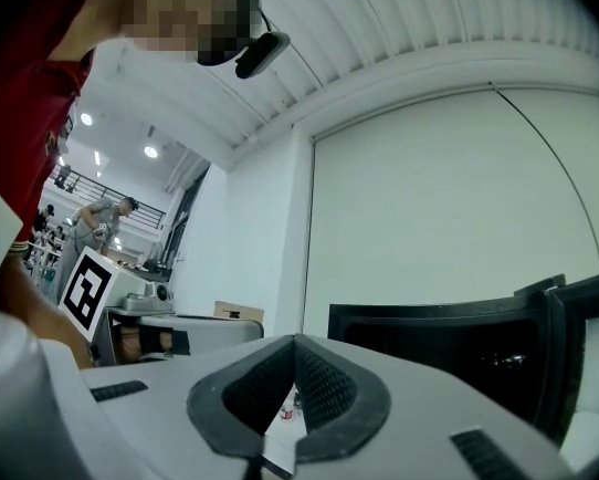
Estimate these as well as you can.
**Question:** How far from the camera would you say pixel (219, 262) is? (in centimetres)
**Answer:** 143.2 centimetres.

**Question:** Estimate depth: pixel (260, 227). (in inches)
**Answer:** 48.6 inches.

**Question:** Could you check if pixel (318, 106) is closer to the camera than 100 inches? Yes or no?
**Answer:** Yes.

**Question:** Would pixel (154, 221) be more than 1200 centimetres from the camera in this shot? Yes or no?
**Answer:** No.

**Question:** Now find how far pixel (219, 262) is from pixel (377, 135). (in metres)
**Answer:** 1.748 metres.

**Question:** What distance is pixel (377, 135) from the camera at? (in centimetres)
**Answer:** 120.1 centimetres.

